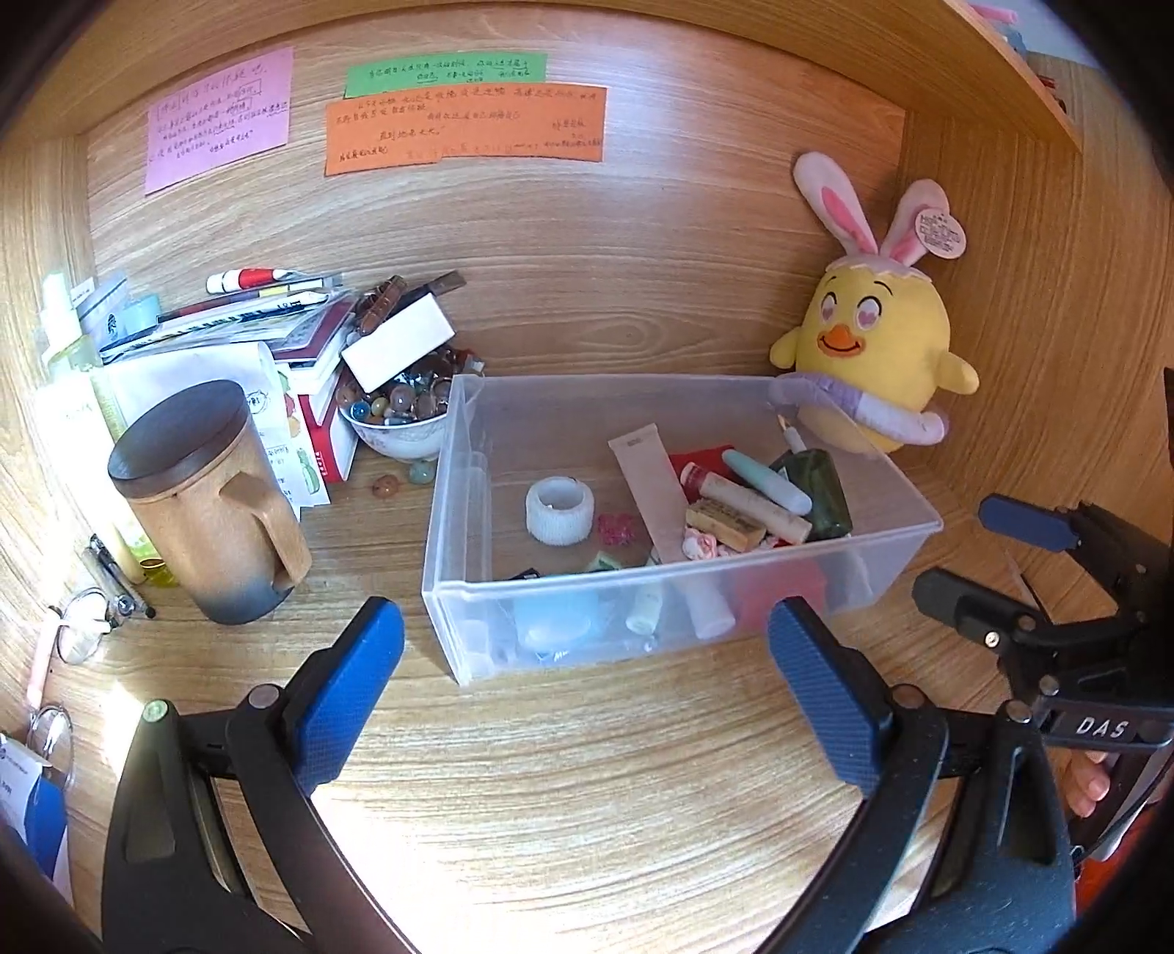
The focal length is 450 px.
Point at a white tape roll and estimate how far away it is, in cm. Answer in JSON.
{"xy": [560, 505], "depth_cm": 27.1}
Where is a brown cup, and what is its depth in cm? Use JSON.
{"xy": [213, 521], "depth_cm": 15.6}
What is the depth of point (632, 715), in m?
0.188
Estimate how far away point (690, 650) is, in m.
0.218
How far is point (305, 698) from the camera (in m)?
0.066
